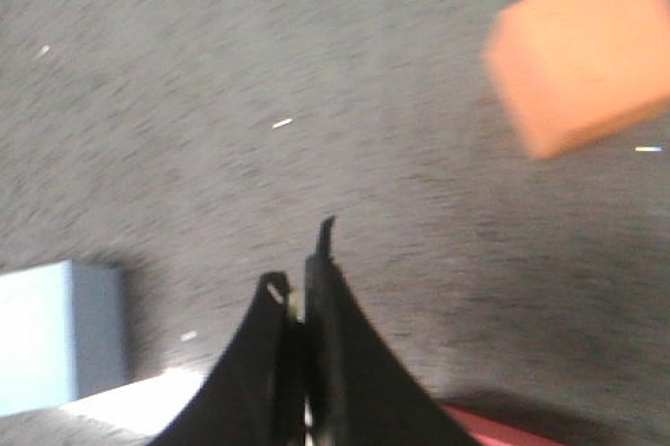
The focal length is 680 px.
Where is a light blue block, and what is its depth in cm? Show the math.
Position in the image: (31, 338)
Edges: (19, 271), (44, 407)
Apparent span = √((44 - 19)² + (407 - 271)²) = 138 px
Real span ≈ 5.9 cm
Depth = focal length · real span / apparent span = 680 · 5.9 / 138 = 29.1 cm
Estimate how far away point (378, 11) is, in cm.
37.6
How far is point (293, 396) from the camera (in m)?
0.092
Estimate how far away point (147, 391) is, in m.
0.344
